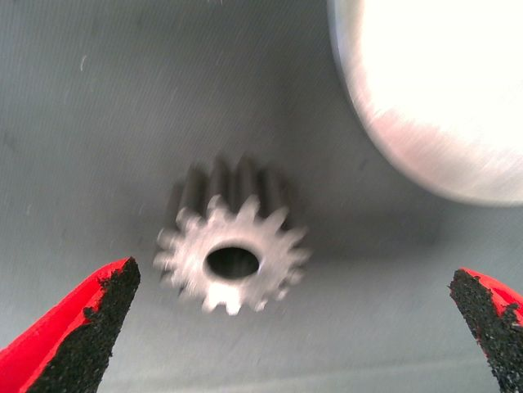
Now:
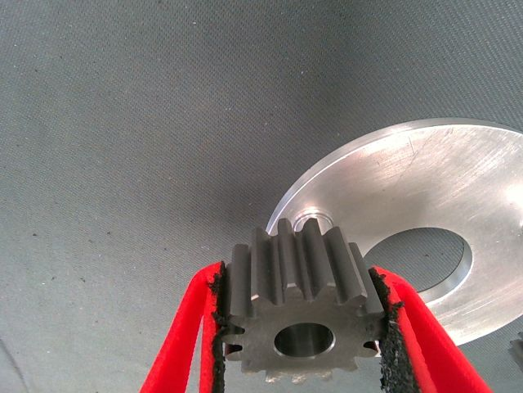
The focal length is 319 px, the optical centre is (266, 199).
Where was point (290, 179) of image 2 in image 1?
moved
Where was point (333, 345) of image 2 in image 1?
on the gripper
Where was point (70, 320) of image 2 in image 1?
[28, 247]
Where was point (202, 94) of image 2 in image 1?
out of view
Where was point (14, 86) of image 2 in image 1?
out of view
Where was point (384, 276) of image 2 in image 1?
on the gripper
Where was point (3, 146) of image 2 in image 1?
out of view
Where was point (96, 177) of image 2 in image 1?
out of view
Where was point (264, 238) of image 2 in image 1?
on the gripper
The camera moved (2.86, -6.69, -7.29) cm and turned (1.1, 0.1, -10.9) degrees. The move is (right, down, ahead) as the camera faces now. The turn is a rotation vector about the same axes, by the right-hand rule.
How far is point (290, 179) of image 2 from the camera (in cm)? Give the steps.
In image 1: it moved, so can't triangulate
Depth by eye ≈ 12.9 cm
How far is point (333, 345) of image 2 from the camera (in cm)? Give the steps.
In image 1: it moves with the camera, so can't triangulate
Depth by eye ≈ 8.0 cm
